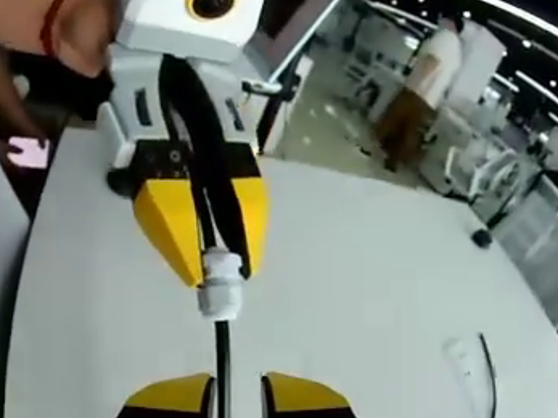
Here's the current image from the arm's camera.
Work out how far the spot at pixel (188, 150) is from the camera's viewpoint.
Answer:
The camera is separated from the spot at pixel (188, 150) by 16.4 centimeters.
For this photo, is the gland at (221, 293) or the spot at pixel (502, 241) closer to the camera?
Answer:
Between the gland at (221, 293) and the spot at pixel (502, 241), the one closer to the camera is the gland at (221, 293).
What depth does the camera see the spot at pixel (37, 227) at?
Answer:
In camera coordinates, the spot at pixel (37, 227) has a depth of 32.3 centimeters.
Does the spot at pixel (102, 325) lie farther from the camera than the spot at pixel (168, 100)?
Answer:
yes
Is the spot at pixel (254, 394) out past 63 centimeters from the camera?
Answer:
no
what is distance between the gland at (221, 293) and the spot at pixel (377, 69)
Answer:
Taking depth into account, the gland at (221, 293) and the spot at pixel (377, 69) are 486.1 centimeters apart.
